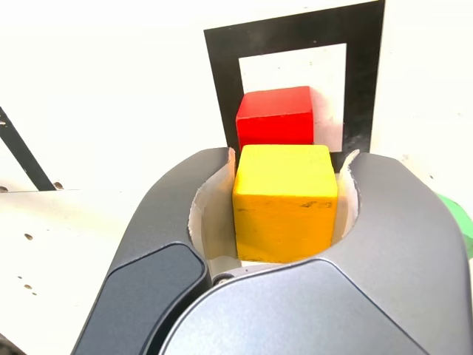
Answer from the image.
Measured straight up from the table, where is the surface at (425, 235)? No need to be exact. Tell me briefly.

Its height is 13 cm.

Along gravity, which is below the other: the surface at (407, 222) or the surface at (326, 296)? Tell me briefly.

It's the surface at (407, 222).

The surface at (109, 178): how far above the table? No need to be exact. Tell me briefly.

Its height is 0 cm.

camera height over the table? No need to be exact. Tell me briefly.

The camera is at 18 cm.

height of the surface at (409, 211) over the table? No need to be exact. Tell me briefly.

Its height is 12 cm.

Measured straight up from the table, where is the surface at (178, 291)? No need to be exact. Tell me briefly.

It's 15 cm up.

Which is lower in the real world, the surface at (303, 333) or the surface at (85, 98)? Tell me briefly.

The surface at (85, 98) is lower.

